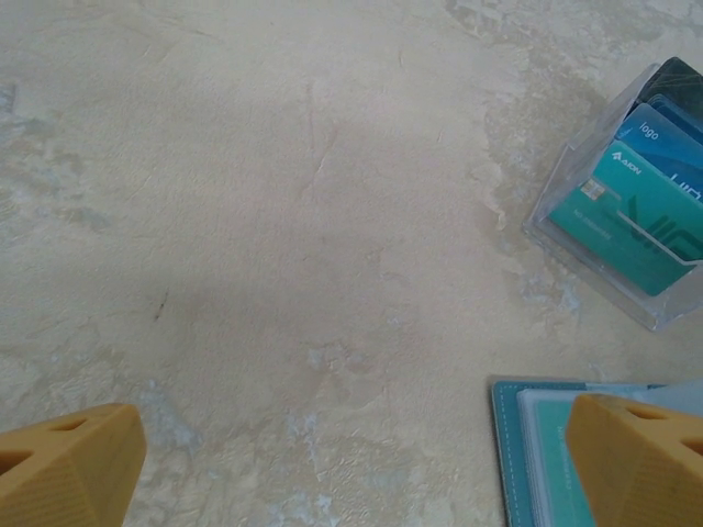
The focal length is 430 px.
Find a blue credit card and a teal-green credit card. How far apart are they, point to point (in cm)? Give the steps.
Blue credit card: at (648, 132), depth ≈ 24.7 cm
Teal-green credit card: at (626, 191), depth ≈ 24.5 cm
Difference in the image plane ≈ 3.8 cm
Depth difference = 24.7 − 24.5 = 0.2 cm
Distance = √(difference in the image plane² + depth difference²) = √(3.8² + 0.2²) = 3.8 cm
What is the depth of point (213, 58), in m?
0.25
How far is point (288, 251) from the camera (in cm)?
21.5
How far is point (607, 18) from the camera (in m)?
0.39
